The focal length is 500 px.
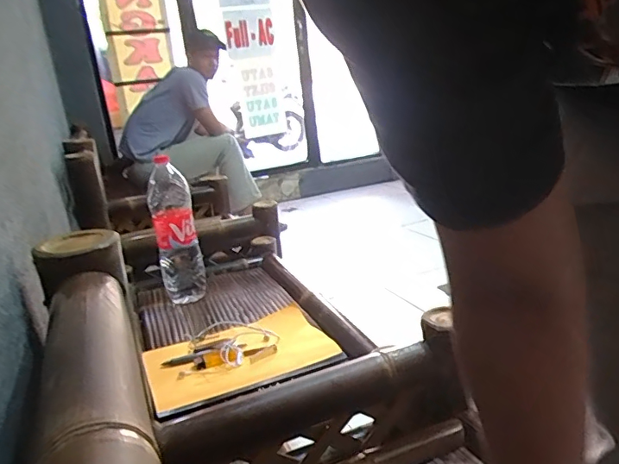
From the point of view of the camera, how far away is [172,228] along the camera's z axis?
1.03 meters

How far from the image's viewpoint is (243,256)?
1.31 meters

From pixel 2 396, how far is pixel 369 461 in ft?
1.46

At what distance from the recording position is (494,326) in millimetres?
318

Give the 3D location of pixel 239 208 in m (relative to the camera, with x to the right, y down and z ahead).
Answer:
(-0.360, -0.122, 2.585)

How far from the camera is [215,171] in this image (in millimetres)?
2581

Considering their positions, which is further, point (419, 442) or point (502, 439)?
point (419, 442)

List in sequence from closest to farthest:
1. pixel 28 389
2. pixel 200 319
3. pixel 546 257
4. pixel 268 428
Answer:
pixel 546 257 → pixel 28 389 → pixel 268 428 → pixel 200 319

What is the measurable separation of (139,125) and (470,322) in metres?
2.71

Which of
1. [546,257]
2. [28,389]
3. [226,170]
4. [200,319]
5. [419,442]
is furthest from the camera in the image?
[226,170]

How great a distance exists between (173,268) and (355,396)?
1.921 feet

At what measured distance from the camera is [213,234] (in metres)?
1.35

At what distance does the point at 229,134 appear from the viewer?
2.72 metres

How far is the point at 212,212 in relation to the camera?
6.082 ft

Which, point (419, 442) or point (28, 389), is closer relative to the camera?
point (28, 389)

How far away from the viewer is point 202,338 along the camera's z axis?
891mm

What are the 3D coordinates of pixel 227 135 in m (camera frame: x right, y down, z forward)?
(-0.441, -0.517, 2.704)

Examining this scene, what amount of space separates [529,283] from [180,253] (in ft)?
2.93

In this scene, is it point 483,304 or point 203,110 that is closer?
point 483,304

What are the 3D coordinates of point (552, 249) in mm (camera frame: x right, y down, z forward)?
(153, 11, 317)

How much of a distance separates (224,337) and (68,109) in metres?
2.13

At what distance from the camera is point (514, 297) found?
1.042ft

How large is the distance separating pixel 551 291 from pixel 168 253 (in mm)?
856
